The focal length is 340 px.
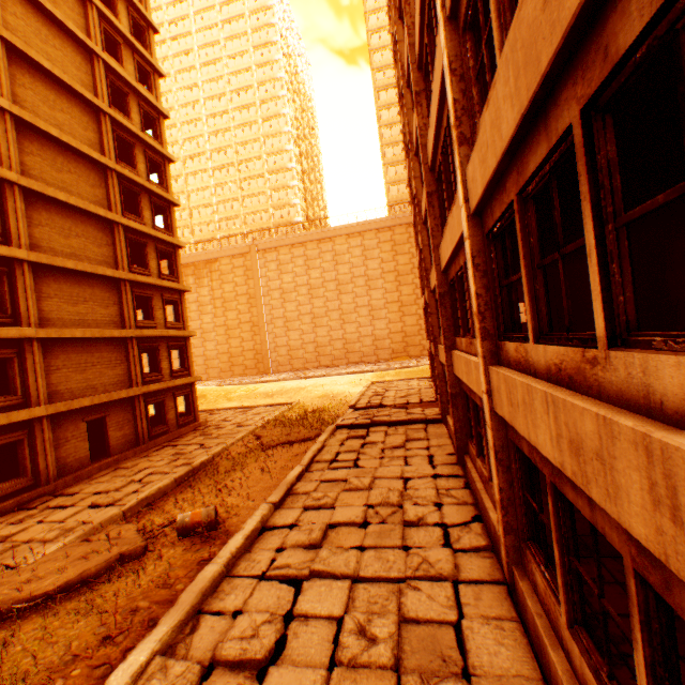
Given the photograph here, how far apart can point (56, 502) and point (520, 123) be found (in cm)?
1714

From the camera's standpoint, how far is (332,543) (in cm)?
703

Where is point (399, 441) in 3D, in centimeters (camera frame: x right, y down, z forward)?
(214, 371, 1283)

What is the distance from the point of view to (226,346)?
4981 centimetres

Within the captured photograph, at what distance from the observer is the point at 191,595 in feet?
18.7

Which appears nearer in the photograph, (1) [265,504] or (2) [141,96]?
(1) [265,504]

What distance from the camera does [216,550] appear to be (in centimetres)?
743

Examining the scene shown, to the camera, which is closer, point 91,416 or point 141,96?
point 91,416

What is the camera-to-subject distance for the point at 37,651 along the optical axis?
4.61m

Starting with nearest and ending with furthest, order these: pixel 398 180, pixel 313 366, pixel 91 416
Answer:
pixel 91 416
pixel 313 366
pixel 398 180

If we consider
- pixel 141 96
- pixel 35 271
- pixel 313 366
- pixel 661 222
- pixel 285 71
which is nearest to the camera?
pixel 661 222

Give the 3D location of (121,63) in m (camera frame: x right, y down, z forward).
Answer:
(-13.19, -16.64, 20.44)

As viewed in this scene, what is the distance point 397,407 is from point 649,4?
18.3m

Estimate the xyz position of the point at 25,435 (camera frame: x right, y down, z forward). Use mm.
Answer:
(-12110, 3533, 13070)

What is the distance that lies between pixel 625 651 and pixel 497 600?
164 cm

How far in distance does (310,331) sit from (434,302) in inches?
1312

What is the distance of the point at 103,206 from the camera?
706 inches

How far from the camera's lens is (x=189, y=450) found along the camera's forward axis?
17.4 metres

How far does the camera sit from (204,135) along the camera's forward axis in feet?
195

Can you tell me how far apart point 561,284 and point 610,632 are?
4158mm

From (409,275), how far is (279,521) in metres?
40.0

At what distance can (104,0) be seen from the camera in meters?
21.2

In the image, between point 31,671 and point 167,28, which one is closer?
point 31,671
